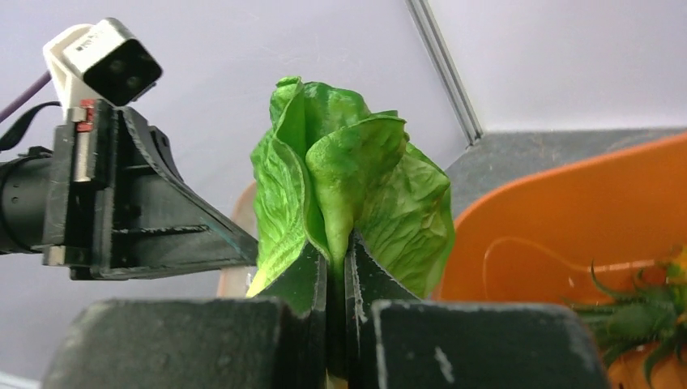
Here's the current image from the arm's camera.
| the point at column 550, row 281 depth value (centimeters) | 31.9 |
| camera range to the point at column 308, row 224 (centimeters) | 10.6 |
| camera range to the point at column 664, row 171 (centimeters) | 26.7 |
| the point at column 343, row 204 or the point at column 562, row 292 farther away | point at column 562, row 292 |
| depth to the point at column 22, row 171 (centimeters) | 19.4 |
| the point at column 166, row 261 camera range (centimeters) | 19.8 |
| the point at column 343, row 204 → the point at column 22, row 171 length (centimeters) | 20.0 |
